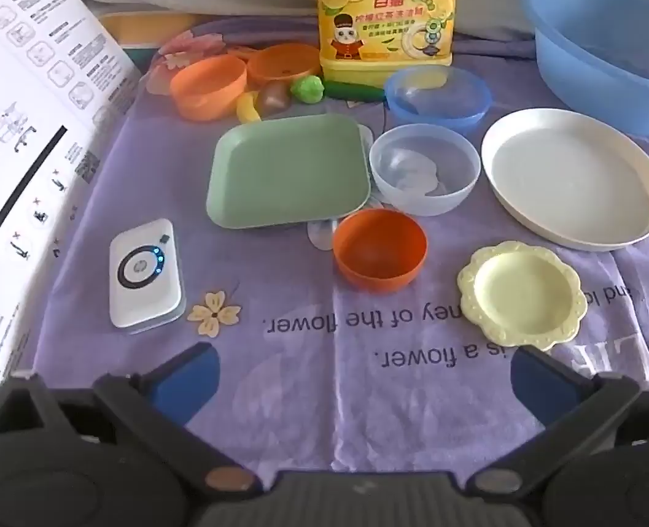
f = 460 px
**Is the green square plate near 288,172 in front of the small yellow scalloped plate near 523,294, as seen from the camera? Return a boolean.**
false

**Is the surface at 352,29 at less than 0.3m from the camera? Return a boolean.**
false

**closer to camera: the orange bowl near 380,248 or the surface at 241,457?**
surface at 241,457

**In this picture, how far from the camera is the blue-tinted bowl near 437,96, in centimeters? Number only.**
46.7

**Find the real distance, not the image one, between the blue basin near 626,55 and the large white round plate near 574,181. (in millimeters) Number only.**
306

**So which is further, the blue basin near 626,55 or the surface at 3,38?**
blue basin near 626,55

